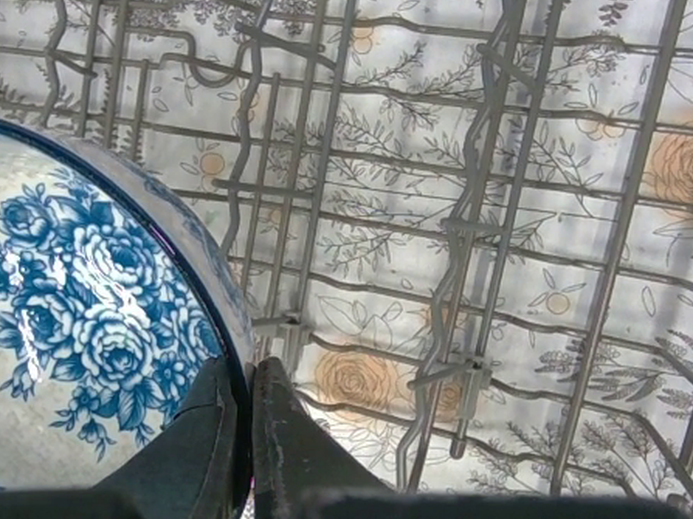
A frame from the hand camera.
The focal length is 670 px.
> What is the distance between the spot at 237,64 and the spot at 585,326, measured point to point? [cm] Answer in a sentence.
My estimate is 19.8 cm.
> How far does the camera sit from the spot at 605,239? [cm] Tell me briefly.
Maybe 29.8 cm.
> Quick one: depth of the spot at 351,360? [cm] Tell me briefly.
32.4 cm.
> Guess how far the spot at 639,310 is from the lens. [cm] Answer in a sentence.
I'd estimate 29.8 cm.
